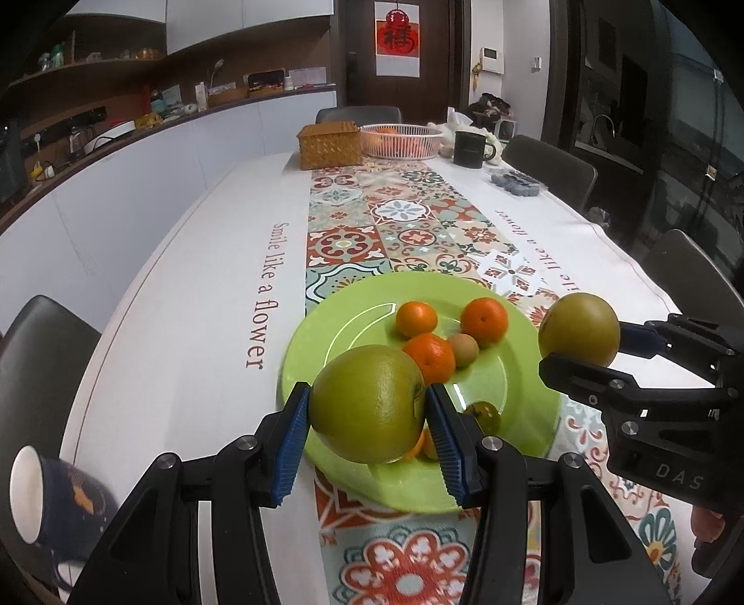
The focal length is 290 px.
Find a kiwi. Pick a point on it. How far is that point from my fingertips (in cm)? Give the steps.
Where the fingertips would meet: at (368, 391), depth: about 13.1 cm
Kiwi: at (463, 349), depth: about 21.4 cm
Forward = object depth - fingertip depth = 21.4 - 13.1 = 8.3 cm
Right of the fingertips: about 7.4 cm
Down from the fingertips: about -0.9 cm
Total distance = sqrt(forward^2 + right^2 + down^2) = sqrt(8.3^2 + 7.4^2 + (-0.9)^2) = 11.2 cm
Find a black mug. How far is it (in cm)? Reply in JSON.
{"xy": [470, 149], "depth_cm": 63.7}
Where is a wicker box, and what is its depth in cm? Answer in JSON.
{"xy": [330, 144], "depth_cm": 61.4}
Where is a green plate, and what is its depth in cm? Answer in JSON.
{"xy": [511, 367], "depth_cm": 21.9}
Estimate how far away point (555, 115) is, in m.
1.151
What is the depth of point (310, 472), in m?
0.174
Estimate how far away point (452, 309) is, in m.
0.268
